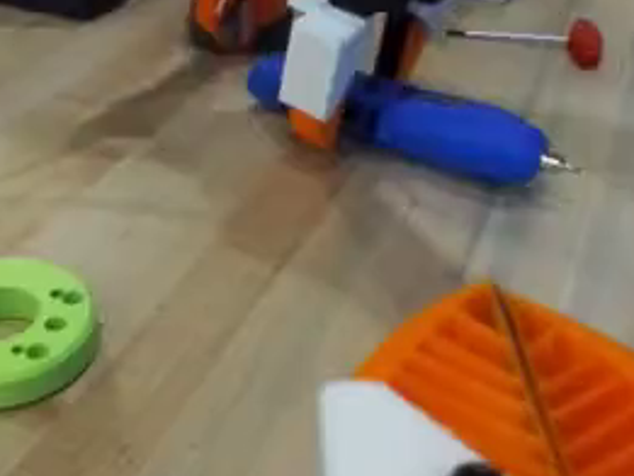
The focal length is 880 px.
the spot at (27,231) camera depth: 48.7cm
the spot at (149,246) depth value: 48.4cm
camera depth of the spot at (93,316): 40.8cm
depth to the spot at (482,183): 56.2cm
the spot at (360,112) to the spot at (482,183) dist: 8.9cm
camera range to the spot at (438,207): 53.7cm
